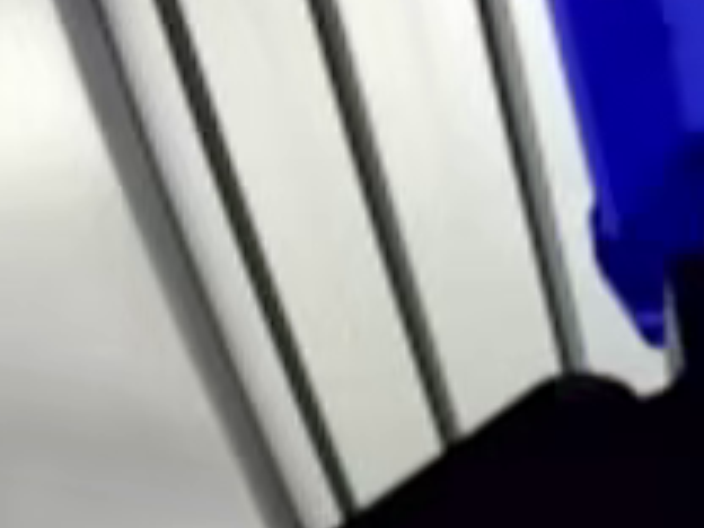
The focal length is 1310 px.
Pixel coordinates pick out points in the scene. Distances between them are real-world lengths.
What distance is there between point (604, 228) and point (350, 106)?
0.305ft

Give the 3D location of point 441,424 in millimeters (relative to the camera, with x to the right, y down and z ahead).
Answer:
(31, 57, 463)

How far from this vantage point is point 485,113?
0.377 metres

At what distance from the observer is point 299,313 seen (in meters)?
0.444

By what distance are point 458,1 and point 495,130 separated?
0.042 meters

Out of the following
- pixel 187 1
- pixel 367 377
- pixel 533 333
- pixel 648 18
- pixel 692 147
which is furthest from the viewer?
pixel 367 377

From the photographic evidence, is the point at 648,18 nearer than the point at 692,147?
Yes

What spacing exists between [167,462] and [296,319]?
9.1cm

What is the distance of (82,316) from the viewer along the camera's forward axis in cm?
46.3

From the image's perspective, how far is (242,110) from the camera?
1.316 feet

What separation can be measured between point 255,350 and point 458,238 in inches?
3.78

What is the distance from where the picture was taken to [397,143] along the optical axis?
1.286 feet

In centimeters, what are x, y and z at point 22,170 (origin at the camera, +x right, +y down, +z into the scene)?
(-11.3, -3.0, 43.2)

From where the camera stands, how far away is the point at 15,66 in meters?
0.408

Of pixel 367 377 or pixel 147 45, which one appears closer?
pixel 147 45

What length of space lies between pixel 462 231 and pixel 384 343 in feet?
0.188

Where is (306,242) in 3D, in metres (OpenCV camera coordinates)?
(-0.015, -0.007, 0.425)

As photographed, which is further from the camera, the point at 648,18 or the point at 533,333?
the point at 533,333

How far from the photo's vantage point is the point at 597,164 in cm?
33.4

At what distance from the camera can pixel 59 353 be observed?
0.477 m

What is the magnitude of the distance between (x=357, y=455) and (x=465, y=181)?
0.132 metres

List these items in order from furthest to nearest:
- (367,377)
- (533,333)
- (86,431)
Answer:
(86,431) → (367,377) → (533,333)

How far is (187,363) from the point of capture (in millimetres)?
460
